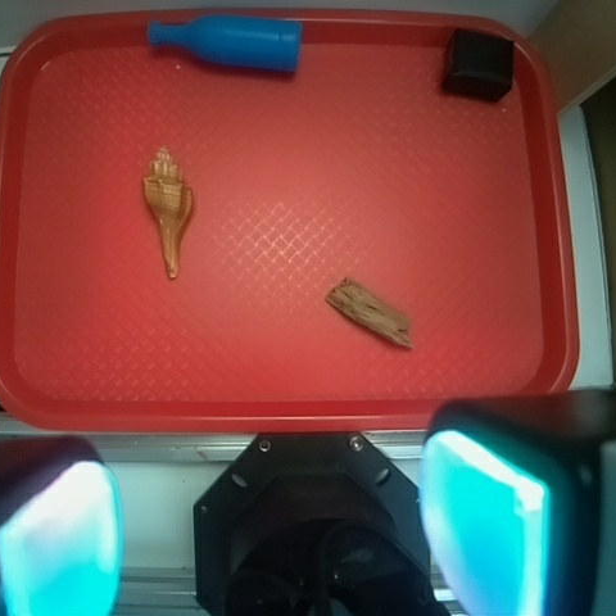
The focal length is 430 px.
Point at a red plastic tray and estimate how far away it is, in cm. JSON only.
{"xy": [267, 406], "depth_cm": 29.7}
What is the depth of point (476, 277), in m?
0.313
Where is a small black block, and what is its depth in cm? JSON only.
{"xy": [479, 63], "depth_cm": 31.1}
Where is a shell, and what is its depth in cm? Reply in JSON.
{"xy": [168, 204], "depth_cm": 29.8}
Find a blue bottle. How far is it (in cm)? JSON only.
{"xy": [229, 42], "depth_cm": 29.7}
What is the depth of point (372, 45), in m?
0.326
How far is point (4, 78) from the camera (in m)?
0.305
